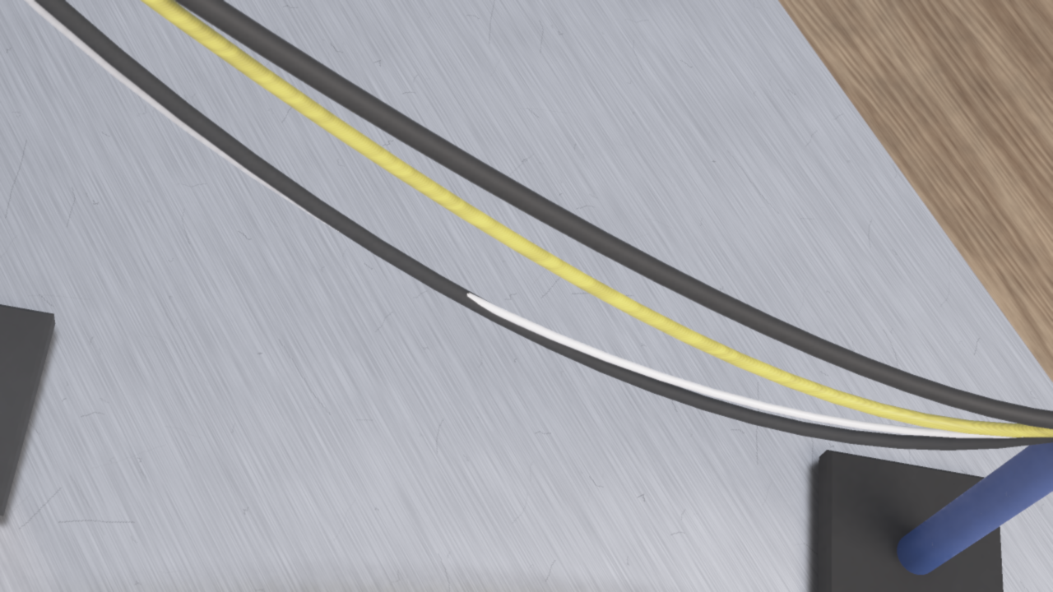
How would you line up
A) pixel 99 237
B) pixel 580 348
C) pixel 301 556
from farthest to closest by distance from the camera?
pixel 99 237 > pixel 301 556 > pixel 580 348

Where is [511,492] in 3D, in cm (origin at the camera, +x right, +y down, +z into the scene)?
(-0.7, 9.6, 75.2)

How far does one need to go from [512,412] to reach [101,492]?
202mm

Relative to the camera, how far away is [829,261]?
0.852 m

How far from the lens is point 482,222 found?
517 mm

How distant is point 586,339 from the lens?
799 mm

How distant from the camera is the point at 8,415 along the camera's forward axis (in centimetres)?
70.1

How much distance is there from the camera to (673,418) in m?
0.789

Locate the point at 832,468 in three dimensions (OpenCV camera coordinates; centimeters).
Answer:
(15.5, 8.7, 77.8)

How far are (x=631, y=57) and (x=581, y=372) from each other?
0.674ft

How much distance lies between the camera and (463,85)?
854 millimetres

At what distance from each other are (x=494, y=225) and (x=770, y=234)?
363 mm

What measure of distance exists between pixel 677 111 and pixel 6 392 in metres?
0.397

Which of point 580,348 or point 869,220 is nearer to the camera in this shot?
point 580,348

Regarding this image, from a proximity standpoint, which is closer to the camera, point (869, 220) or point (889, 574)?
point (889, 574)

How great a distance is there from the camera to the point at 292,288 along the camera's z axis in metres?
0.777

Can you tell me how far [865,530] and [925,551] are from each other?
0.035 meters

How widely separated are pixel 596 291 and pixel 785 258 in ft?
1.045

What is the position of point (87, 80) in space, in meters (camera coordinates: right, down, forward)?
(-0.230, -0.113, 0.805)

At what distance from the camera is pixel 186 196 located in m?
0.787

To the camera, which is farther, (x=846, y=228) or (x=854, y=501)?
(x=846, y=228)

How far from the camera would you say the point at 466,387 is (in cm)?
77.2

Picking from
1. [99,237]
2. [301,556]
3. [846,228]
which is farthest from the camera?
[846,228]
